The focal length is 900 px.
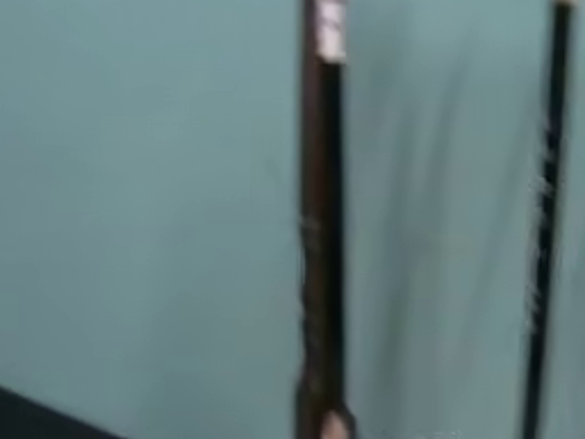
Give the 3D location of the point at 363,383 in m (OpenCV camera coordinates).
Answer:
(0.041, 0.095, 0.510)

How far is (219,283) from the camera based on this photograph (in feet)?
1.83

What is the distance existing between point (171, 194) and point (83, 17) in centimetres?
12.2

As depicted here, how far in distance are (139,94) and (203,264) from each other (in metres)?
0.11

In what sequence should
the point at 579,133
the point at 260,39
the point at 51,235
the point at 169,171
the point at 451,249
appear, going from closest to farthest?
the point at 579,133 → the point at 451,249 → the point at 260,39 → the point at 169,171 → the point at 51,235

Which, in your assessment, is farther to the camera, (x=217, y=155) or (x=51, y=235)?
(x=51, y=235)

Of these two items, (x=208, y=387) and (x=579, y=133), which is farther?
(x=208, y=387)

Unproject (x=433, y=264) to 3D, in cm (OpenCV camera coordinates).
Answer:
(7.4, 2.4, 46.7)

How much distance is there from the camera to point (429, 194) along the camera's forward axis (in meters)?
0.46

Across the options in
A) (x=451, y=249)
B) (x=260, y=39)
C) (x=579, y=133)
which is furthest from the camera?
(x=260, y=39)

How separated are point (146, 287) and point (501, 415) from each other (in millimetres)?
256

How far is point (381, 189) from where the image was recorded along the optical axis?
0.48 m

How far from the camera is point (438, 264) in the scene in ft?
1.52

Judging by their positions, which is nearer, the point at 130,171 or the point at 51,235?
the point at 130,171

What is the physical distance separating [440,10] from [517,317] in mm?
153

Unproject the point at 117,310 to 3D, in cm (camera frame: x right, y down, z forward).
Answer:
(-11.9, 6.4, 62.4)

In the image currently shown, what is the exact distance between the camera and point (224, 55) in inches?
20.44

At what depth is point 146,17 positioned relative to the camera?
1.802ft

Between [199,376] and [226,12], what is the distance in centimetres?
23.0

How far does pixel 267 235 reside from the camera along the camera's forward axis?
52.9 cm

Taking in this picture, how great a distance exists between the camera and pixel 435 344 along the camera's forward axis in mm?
474

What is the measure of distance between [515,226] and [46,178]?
0.34 metres

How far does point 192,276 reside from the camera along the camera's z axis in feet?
1.88
